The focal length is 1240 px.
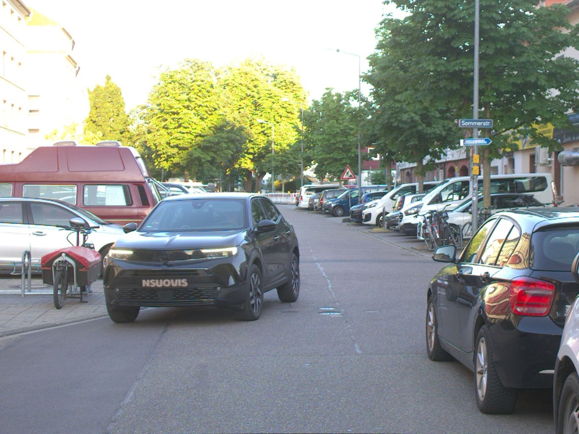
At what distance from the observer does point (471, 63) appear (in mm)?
31863

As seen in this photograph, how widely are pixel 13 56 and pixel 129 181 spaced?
175 ft

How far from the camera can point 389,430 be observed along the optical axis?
809cm

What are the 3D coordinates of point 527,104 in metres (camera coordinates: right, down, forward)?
(6.68, -3.14, 34.70)

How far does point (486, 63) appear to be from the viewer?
29979 mm

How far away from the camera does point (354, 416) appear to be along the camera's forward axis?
8576mm

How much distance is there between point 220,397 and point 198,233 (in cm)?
585

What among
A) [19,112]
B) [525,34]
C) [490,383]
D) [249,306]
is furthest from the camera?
[19,112]

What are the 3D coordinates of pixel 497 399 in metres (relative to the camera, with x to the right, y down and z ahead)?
(1.39, 1.21, 8.30)

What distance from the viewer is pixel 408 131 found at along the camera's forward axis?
158ft

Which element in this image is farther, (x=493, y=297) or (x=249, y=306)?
(x=249, y=306)

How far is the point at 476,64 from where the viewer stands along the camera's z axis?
1253 inches

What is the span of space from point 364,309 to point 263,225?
181 cm

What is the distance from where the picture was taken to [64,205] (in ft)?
73.1

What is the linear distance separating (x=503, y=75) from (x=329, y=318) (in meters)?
19.1

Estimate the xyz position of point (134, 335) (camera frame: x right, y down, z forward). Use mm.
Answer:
(-1700, 1295, 13604)

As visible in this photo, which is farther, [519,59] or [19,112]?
[19,112]

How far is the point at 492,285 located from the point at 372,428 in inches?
50.9

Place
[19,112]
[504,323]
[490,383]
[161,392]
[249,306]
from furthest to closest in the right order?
[19,112], [249,306], [161,392], [490,383], [504,323]

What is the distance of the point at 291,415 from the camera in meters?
8.68

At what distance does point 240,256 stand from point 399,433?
6551 millimetres

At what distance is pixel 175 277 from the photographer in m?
14.2
